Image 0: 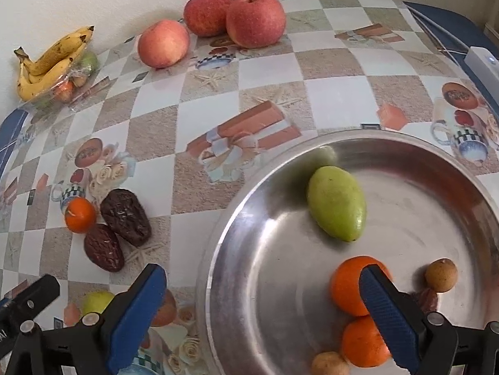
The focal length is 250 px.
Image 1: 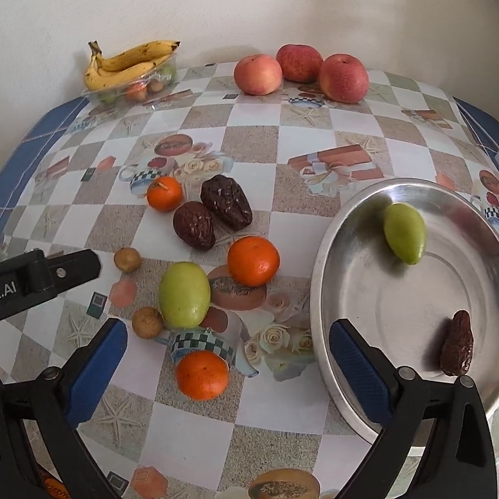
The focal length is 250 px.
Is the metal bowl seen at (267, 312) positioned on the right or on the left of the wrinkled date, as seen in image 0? Right
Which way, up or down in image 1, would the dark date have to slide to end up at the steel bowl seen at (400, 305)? Down
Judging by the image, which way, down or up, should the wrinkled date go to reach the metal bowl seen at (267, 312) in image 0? Down
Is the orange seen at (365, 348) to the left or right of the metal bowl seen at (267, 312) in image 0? Right
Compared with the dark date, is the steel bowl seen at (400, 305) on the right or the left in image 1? Right
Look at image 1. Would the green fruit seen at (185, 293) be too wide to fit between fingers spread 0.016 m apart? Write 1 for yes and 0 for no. 1
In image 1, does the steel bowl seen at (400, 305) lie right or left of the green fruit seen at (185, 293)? Right
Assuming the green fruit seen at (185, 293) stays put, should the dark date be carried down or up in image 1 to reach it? Down
